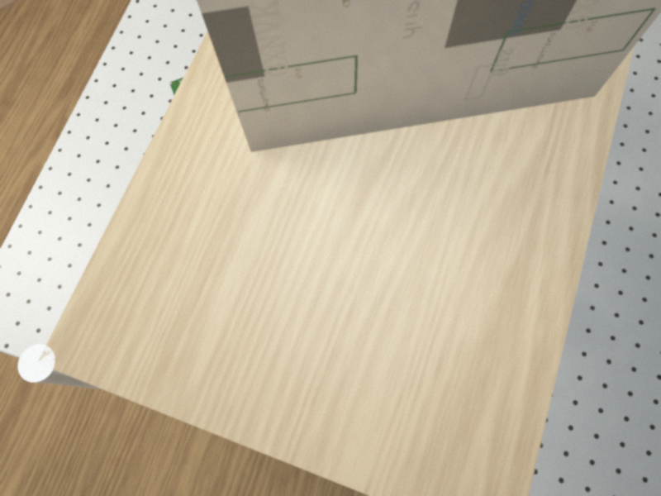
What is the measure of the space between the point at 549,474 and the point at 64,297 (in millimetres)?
725

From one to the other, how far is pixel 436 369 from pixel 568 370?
1.801 ft

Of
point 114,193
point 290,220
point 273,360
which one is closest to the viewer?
point 273,360

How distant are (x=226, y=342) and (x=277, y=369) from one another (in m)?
0.03

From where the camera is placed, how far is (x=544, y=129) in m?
0.32

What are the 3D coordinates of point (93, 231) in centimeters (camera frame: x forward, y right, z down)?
(82.2, -36.5, -2.6)

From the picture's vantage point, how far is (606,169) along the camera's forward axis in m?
0.83

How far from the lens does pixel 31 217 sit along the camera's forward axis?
2.731 ft

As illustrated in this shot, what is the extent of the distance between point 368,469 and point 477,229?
141 millimetres

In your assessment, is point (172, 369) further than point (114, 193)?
No

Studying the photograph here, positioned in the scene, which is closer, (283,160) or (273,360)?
(273,360)

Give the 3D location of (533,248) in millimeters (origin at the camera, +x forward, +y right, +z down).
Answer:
(296, 113, 0)

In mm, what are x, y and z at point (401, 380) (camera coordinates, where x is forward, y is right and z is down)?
(277, 37, 69)

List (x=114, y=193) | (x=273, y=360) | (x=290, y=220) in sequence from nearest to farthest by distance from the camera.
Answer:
1. (x=273, y=360)
2. (x=290, y=220)
3. (x=114, y=193)

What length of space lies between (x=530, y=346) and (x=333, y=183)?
140mm

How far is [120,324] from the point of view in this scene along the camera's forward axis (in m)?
0.29

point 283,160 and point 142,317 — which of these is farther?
point 283,160

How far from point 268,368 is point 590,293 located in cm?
64.0

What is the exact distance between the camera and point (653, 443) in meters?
0.71

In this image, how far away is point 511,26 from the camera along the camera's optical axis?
0.25 m

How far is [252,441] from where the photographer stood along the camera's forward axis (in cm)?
27.0

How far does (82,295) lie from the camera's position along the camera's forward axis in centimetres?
29.5

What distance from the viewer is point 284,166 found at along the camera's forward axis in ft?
1.03
